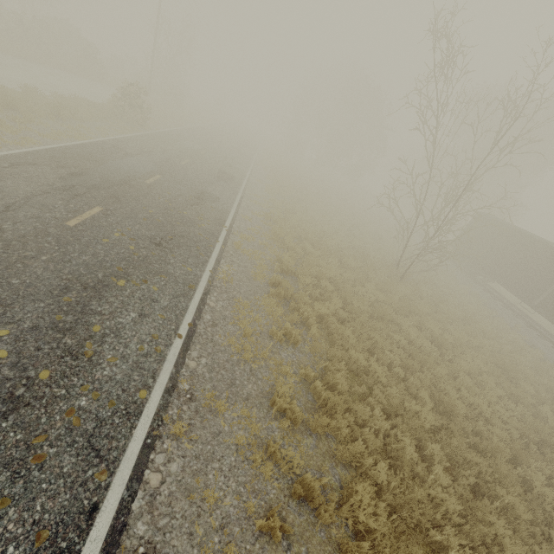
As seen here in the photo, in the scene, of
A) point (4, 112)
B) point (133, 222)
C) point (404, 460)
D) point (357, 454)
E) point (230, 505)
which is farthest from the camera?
point (4, 112)

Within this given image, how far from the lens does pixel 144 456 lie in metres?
3.90

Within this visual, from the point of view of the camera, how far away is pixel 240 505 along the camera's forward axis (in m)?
4.00

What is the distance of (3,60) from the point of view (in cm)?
2036

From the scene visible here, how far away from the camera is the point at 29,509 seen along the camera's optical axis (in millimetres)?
2986

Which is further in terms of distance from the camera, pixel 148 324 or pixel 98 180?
pixel 98 180

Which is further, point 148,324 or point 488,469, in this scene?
point 488,469

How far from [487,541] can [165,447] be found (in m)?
5.90

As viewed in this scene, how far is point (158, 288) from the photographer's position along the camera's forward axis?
21.8 ft

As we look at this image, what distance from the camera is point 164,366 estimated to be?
5.10 meters

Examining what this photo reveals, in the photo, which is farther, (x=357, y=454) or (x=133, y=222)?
(x=133, y=222)

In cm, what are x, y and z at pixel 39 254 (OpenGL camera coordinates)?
(-503, 49, -586)

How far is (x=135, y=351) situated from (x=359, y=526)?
15.3ft

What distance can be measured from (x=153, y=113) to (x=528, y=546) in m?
32.9

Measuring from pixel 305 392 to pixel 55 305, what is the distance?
5.27m

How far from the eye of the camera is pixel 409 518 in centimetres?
470

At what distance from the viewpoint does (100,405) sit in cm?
410

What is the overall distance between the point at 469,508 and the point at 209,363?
246 inches

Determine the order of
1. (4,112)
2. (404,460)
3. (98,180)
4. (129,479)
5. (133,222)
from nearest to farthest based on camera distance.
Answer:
(129,479), (404,460), (133,222), (98,180), (4,112)

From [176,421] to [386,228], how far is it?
89.2 ft

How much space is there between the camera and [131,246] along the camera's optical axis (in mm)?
7453
